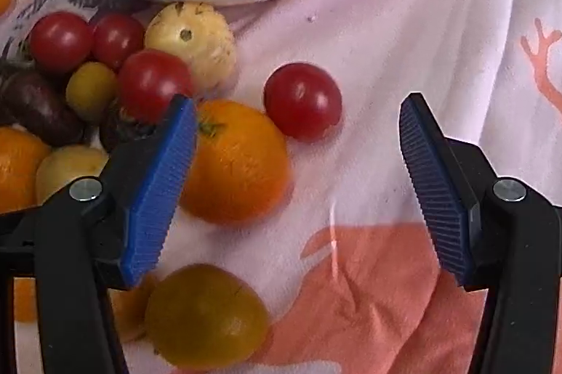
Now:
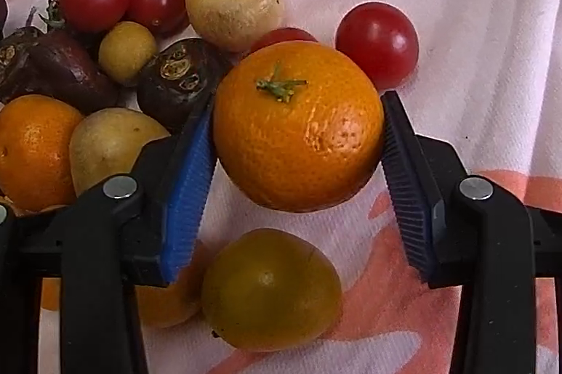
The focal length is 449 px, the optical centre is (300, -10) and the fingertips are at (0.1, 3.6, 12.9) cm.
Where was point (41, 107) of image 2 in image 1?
[12, 140]
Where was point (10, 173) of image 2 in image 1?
out of view
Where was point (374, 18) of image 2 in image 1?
[299, 78]
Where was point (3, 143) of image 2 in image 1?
out of view
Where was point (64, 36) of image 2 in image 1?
[34, 76]
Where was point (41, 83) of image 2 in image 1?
[13, 118]
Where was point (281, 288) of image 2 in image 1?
[213, 316]
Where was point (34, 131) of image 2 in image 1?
[5, 161]
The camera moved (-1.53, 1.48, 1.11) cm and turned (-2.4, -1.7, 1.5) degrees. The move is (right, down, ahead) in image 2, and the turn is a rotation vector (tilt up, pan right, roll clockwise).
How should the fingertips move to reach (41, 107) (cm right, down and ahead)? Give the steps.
Match in image 1: (12, 140)
Lens distortion: too large to triangulate
Estimated depth ≈ 14.3 cm
Right of the camera ≈ -9.7 cm
Down from the camera ≈ 4.4 cm
From the fingertips = (right, down, depth) − fingertips = (-9.7, 4.4, 14.3) − (0.1, 3.6, 12.9) = (-9.8, 0.8, 1.4) cm
Between the fingers? no
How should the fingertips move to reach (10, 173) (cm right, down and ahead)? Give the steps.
Match in image 1: out of view, so can't triangulate
Estimated depth ≈ 12.7 cm
Right of the camera ≈ -10.4 cm
Down from the camera ≈ 6.6 cm
From the fingertips = (right, down, depth) − fingertips = (-10.4, 6.6, 12.7) − (0.1, 3.6, 12.9) = (-10.5, 3.0, -0.2) cm
Between the fingers? no
